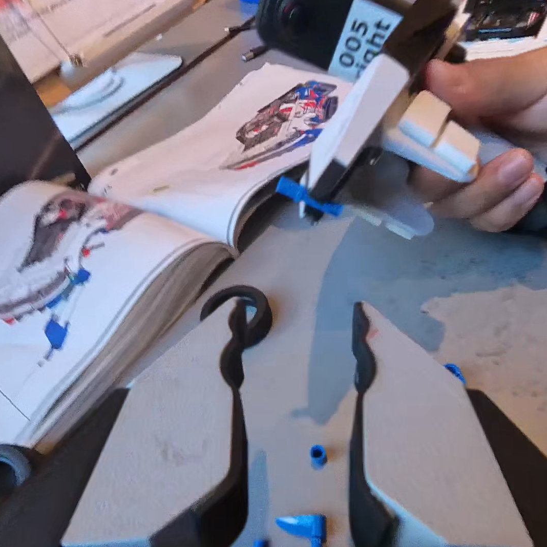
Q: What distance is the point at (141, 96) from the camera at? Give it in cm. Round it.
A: That's 59 centimetres.
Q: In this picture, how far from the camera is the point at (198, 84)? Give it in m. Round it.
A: About 0.56 metres.
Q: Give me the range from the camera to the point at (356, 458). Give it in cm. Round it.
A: Depth: 7 centimetres.
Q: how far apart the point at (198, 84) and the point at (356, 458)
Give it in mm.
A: They're about 564 millimetres apart.
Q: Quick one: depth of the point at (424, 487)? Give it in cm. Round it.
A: About 6 centimetres.
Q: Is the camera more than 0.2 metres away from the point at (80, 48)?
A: yes
